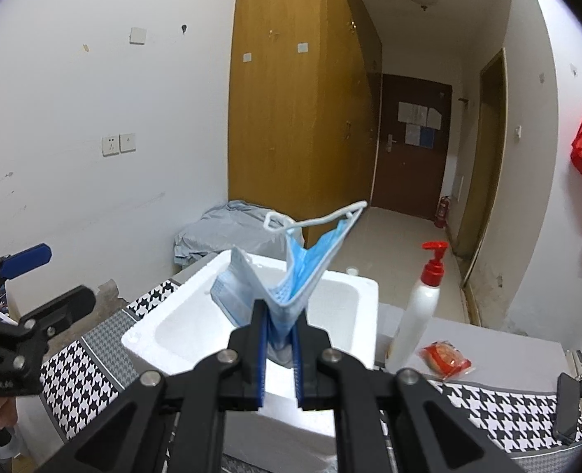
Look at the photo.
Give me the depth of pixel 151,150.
Approx. 1013 mm

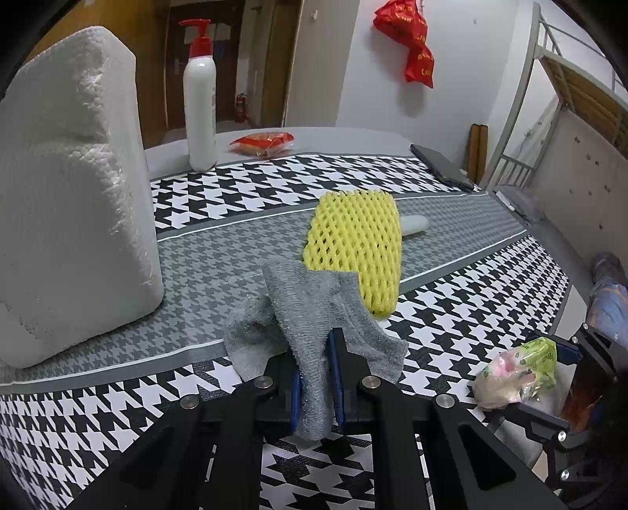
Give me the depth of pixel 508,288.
Approx. 191 mm

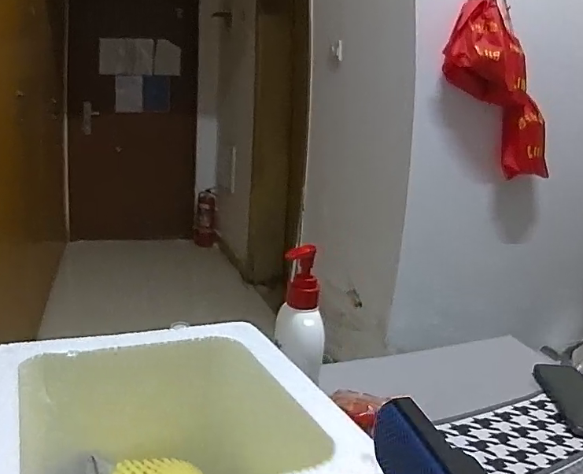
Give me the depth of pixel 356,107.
Approx. 1739 mm

